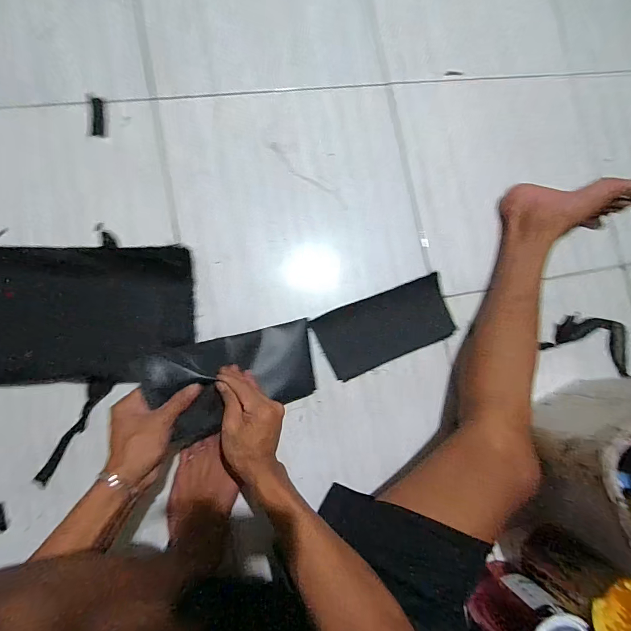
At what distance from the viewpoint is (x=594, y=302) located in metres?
0.611

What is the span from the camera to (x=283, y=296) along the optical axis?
58.2 centimetres

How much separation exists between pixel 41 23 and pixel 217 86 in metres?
0.273

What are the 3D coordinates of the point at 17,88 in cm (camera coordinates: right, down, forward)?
(-44.5, -33.9, 57.1)

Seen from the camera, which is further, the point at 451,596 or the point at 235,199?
the point at 235,199

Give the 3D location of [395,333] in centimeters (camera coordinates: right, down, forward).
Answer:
(13.6, 3.2, 59.0)

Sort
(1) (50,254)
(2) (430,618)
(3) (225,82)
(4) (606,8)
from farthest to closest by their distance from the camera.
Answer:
(4) (606,8) > (3) (225,82) > (1) (50,254) > (2) (430,618)

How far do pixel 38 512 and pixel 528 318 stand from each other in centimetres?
74.0

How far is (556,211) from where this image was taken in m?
0.561

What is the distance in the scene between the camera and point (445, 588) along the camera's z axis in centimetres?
41.9

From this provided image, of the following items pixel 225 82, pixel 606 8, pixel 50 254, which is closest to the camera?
pixel 50 254

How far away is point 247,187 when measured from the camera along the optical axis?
1.937 ft

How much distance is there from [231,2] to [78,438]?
72.2cm

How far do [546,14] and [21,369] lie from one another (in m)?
1.080

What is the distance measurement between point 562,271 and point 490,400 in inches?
13.06

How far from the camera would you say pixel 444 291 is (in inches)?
23.84

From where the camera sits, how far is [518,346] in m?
0.519

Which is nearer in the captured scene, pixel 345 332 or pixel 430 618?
pixel 430 618

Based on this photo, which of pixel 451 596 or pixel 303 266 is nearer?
pixel 451 596

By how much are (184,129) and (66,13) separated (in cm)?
25.6

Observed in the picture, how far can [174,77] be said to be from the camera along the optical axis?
1.951ft

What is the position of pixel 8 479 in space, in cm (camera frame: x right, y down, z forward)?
(-40.9, 22.2, 49.0)

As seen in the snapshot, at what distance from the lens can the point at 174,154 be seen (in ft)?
1.904
